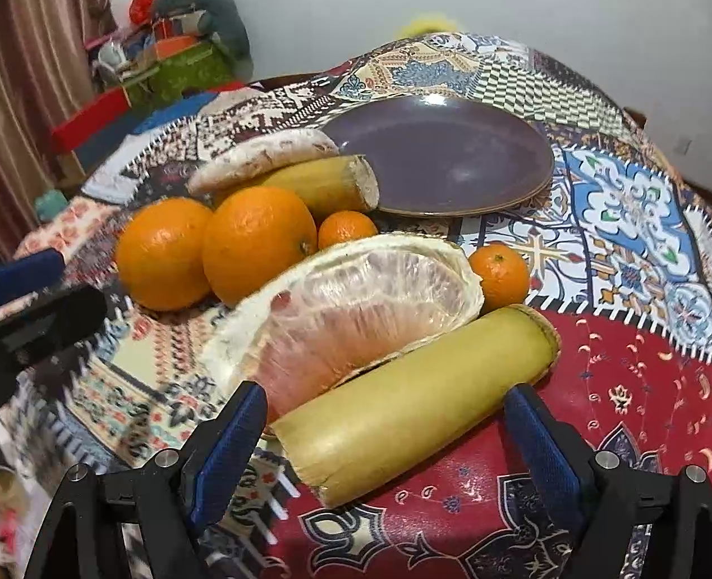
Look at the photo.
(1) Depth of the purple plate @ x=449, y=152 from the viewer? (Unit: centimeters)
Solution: The purple plate @ x=449, y=152 sits about 25.6 cm away.
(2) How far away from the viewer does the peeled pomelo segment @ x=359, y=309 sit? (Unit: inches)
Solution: Approximately 5.2 in.
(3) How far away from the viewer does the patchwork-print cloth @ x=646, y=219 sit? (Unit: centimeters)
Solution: Looks like 21.5 cm.
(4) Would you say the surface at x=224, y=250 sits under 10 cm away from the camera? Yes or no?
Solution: no
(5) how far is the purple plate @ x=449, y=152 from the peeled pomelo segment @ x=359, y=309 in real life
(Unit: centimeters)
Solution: Just about 18.6 cm.
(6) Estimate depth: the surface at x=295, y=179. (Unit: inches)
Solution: Close to 7.2 in.
